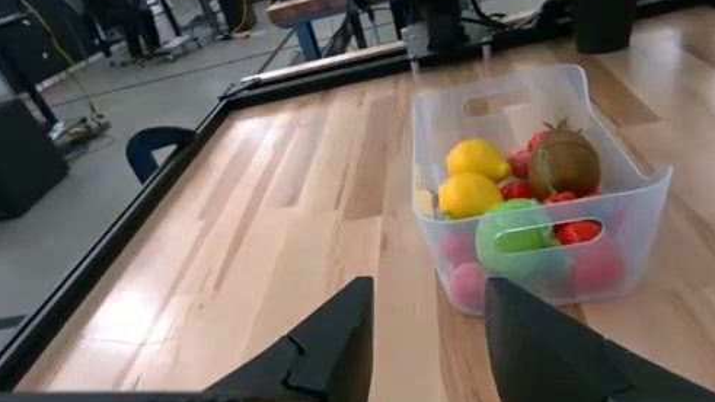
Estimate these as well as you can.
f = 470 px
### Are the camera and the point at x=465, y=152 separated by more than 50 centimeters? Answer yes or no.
no

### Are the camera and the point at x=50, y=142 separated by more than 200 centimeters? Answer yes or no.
yes

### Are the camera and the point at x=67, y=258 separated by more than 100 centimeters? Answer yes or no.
yes

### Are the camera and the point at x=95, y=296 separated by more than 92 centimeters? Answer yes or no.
no

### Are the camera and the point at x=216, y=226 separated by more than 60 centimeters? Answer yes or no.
no

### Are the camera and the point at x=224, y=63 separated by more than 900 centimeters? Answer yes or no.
no

